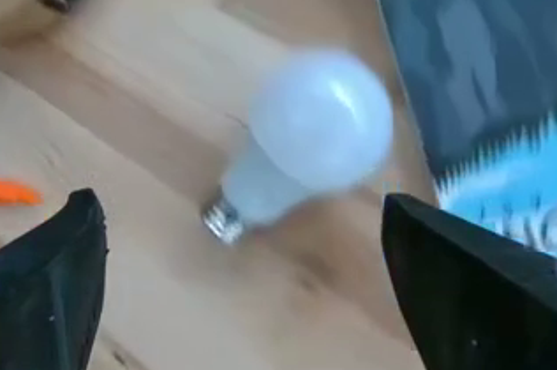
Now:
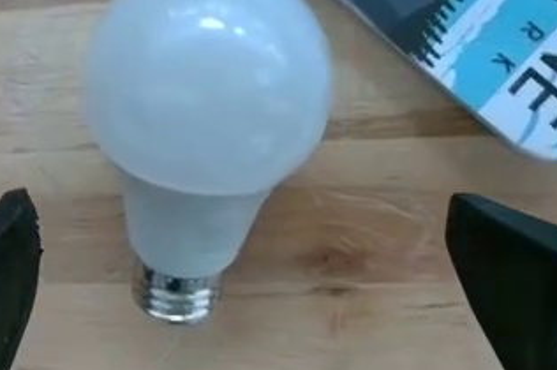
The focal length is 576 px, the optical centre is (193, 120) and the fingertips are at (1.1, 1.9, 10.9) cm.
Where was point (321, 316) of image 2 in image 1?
[290, 293]
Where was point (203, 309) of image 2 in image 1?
[232, 238]
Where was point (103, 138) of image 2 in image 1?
[251, 117]
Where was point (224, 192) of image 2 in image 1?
[291, 174]
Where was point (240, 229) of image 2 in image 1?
[285, 206]
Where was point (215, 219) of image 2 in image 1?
[277, 190]
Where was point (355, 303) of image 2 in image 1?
[313, 298]
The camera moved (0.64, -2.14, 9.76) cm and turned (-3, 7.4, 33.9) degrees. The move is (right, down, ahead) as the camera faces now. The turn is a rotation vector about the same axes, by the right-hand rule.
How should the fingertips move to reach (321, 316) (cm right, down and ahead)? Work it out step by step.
Same point in image 1: (290, 293)
Lens distortion: small
Without the rotation = (290, 293) rotated by (3, -7.4, -33.9) degrees = (287, 199)
Parallax in y = 199 - 316 = -117 px
Pixels from centre = 199 - 120 = 79 px
Depth = (focal length · move down - pixels from centre · move ahead) / parallax = (576 · (-2.14) - 79 · 9.76) / (-117) = (-1232.64 - 771.04) / (-117) = -2003.68 / (-117) = 17.1 cm
Right of the camera = (x - centre x) · depth / focal length = (321 - 193) · 17.1 / 576 = 3.8 cm
Down from the camera = (y - centre y) · depth / focal length = (316 - 120) · 17.1 / 576 = 5.8 cm
From the fingertips = (right, down, depth) - fingertips = (3.8, 5.8, 17.1) - (1.1, 1.9, 10.9) = (2.7, 3.9, 6.2) cm
Between the fingers? no
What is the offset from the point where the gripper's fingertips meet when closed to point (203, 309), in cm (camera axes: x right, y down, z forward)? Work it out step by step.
Same point in image 1: (232, 238)
Lens distortion: small
Without the rotation = (232, 238) rotated by (3, -7.4, -33.9) degrees = (211, 188)
Parallax in y = 188 - 309 = -121 px
Pixels from centre = 188 - 120 = 68 px
Depth = (focal length · move down - pixels from centre · move ahead) / parallax = (576 · (-2.14) - 68 · 9.76) / (-121) = (-1232.64 - 663.68) / (-121) = -1896.32 / (-121) = 15.7 cm
Right of the camera = (x - centre x) · depth / focal length = (203 - 193) · 15.7 / 576 = 0.3 cm
Down from the camera = (y - centre y) · depth / focal length = (309 - 120) · 15.7 / 576 = 5.2 cm
From the fingertips = (right, down, depth) - fingertips = (0.3, 5.2, 15.7) - (1.1, 1.9, 10.9) = (-0.8, 3.3, 4.8) cm
Between the fingers? no
